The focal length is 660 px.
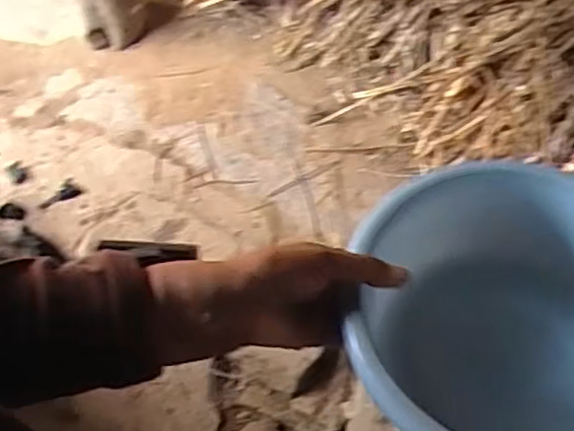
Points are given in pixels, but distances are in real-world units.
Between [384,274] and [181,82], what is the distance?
1.325 meters

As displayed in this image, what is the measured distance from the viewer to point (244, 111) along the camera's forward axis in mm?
1615

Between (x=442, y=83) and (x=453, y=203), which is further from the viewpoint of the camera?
(x=442, y=83)

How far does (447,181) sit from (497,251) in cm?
7.4

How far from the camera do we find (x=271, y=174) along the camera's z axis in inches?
60.15

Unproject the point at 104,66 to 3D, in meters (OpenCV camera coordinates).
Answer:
(-0.462, -0.379, 1.747)

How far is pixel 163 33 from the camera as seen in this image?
178.0cm

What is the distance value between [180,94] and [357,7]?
478mm

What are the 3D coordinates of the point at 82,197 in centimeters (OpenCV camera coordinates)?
(-45.6, -4.0, 152.8)

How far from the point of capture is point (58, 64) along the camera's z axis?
1.761 meters

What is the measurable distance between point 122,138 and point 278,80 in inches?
15.84

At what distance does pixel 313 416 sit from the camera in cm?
127.5

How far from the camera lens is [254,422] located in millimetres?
1305

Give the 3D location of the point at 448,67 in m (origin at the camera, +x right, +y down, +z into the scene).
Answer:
(0.365, -0.334, 1.484)

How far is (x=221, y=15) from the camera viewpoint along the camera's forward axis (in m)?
1.770

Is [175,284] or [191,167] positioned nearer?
[175,284]

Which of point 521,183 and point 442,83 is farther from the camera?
point 442,83

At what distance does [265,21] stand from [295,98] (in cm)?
25.4

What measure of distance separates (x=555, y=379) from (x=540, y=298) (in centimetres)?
6.6

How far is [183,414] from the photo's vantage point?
1331 mm

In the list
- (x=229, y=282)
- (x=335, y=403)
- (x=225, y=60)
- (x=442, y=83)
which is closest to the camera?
(x=229, y=282)

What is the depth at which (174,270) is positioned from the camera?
1.437ft

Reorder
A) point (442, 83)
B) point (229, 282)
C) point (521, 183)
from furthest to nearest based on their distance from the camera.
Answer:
point (442, 83), point (521, 183), point (229, 282)
